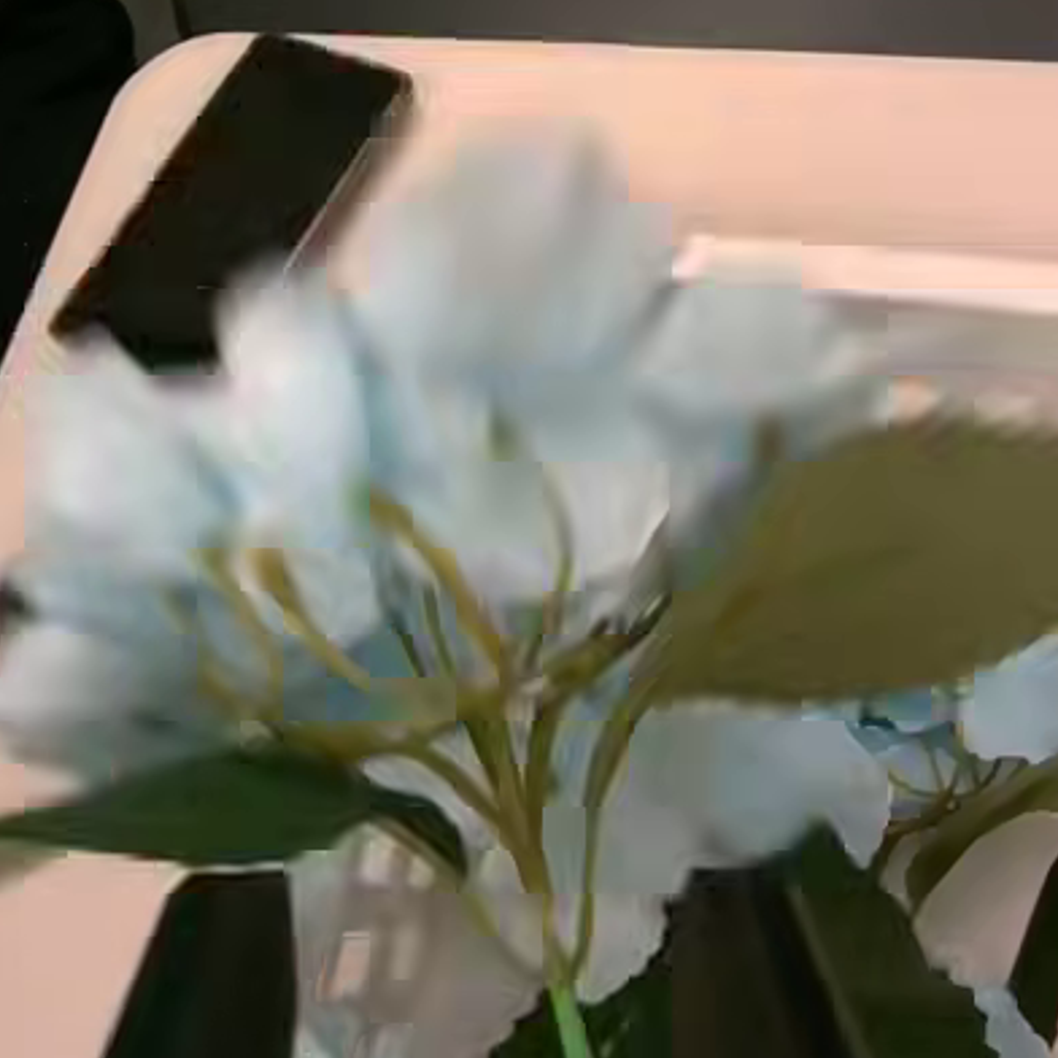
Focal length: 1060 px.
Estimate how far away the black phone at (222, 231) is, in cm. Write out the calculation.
Real span: about 15.5 cm
Opposite edges: (134, 354), (347, 58)
Span in pixels = sqrt((347 - 134)^2 + (354 - 58)^2) = 365 px
Depth = focal length * real span / span in pixels = 1060 * 15.5 / 365 = 45.0 cm
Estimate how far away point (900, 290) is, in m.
0.259
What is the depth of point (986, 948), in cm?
28.8
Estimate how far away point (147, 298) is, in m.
0.414
